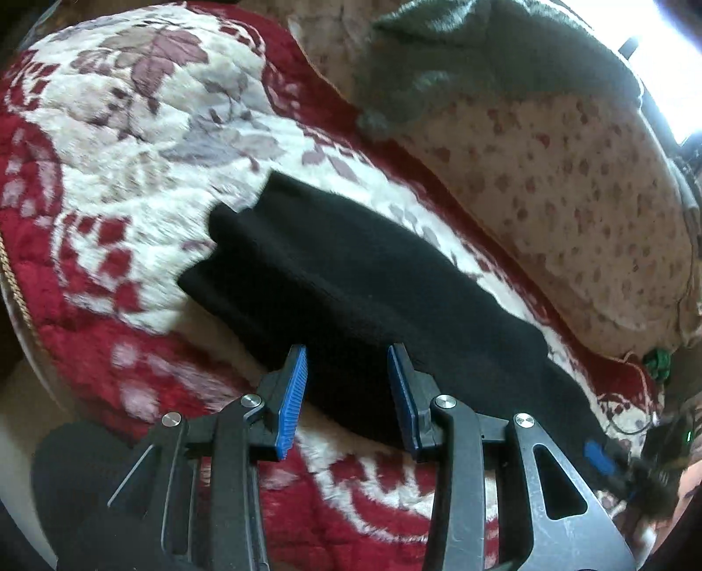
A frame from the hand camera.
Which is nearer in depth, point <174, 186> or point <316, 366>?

point <316, 366>

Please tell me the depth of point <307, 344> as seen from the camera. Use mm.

121 mm

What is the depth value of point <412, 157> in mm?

391 mm

